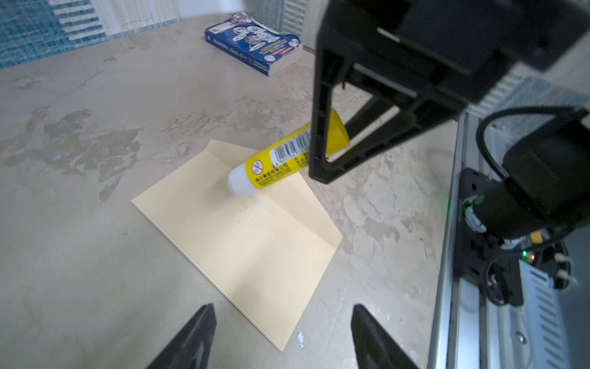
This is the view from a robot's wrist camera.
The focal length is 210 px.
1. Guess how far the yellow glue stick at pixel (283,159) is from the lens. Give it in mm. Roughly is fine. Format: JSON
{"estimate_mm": 137}
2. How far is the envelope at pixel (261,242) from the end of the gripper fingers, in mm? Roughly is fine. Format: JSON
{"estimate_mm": 143}
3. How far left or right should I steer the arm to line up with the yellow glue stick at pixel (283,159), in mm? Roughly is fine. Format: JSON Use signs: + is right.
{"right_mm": 2}
